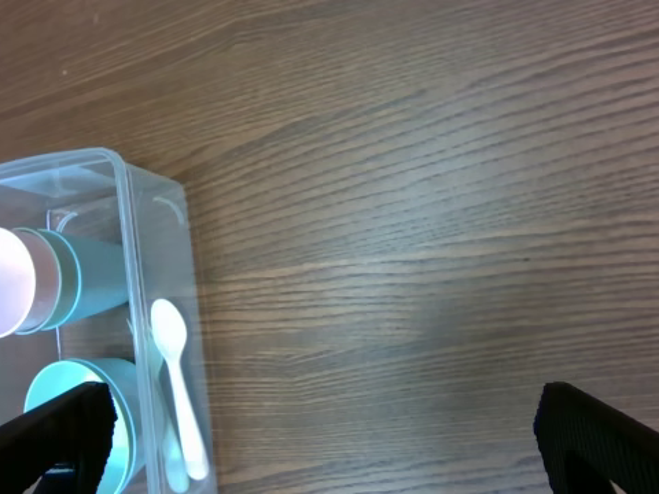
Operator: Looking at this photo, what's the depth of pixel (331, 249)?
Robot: 14.3 inches
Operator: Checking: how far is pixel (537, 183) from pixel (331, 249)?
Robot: 6.4 inches
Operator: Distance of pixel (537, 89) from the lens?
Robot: 12.9 inches
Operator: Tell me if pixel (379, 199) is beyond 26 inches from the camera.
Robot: no
